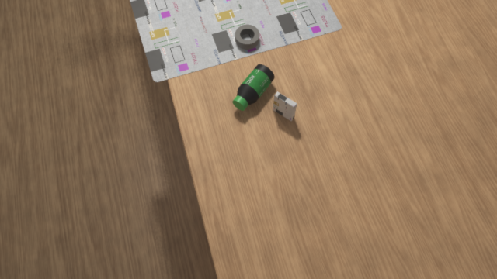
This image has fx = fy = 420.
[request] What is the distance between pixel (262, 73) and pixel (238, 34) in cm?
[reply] Approximately 13.2 centimetres
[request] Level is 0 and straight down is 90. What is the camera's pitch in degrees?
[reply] Approximately 65°
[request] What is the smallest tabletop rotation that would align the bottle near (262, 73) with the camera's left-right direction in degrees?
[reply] Approximately 55°
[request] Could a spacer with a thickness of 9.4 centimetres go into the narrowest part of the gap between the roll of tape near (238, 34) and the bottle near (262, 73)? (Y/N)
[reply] N
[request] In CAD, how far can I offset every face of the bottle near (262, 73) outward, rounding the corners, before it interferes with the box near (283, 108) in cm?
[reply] Approximately 3.3 centimetres
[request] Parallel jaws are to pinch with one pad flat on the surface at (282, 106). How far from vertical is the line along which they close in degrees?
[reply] Approximately 90°
